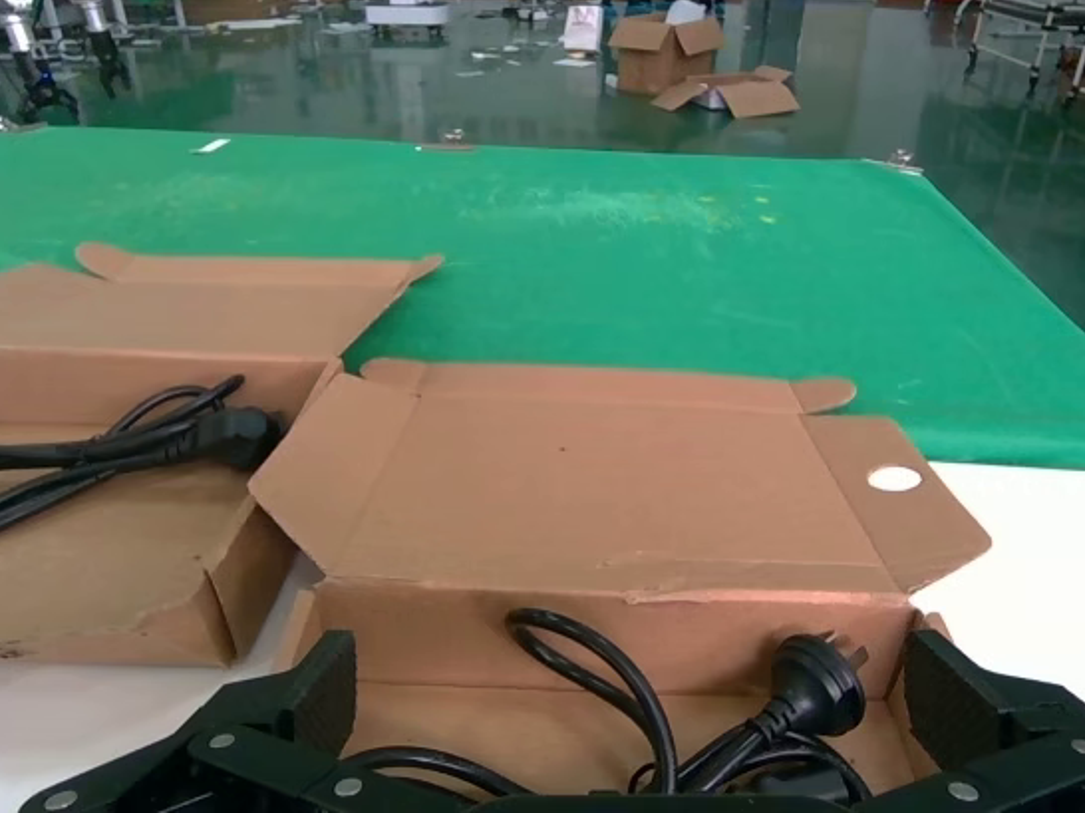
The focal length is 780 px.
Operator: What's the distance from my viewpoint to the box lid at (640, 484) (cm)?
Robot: 37.8
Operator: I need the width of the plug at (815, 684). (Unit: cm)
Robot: 3.2
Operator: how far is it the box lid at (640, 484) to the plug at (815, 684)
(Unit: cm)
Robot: 12.6
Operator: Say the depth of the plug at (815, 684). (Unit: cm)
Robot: 28.1
